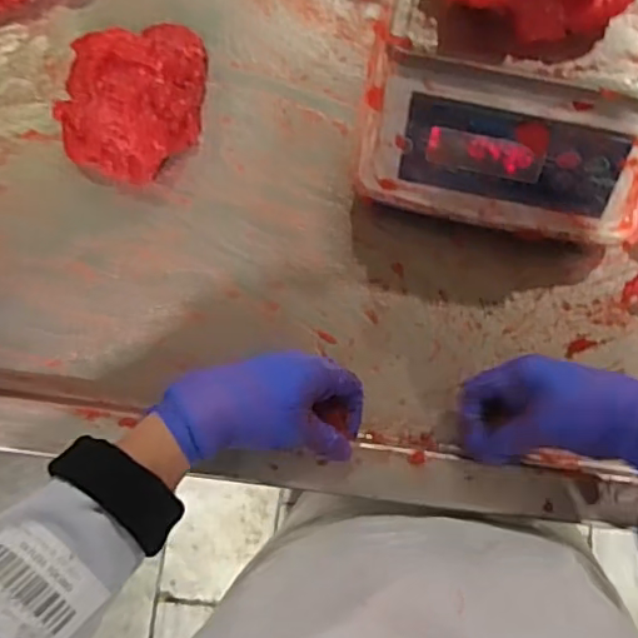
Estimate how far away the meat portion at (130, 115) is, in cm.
57.1
